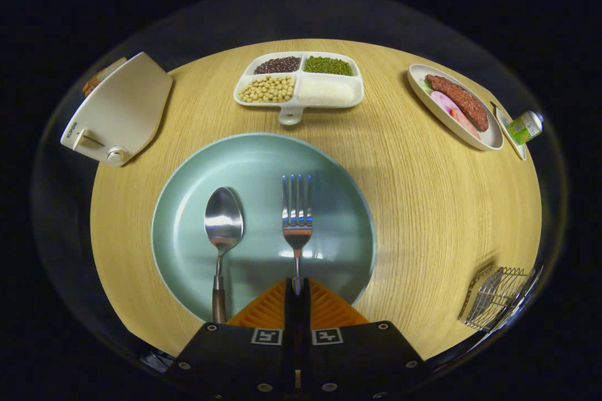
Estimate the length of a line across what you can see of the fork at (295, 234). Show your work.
Real span ≈ 2.2 cm
Opposite edges: (283, 234), (311, 234)
Apparent span = 311 - 283 = 28 px
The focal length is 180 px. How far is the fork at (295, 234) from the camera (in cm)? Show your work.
Distance = focal length * real span / apparent span = 180 * 2.2 / 28 = 14.1 cm
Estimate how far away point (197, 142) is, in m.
0.19
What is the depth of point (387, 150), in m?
0.17
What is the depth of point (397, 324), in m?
0.15
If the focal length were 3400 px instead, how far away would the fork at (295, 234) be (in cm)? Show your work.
Distance = focal length * real span / apparent span = 3400 * 2.2 / 28 = 267.1 cm
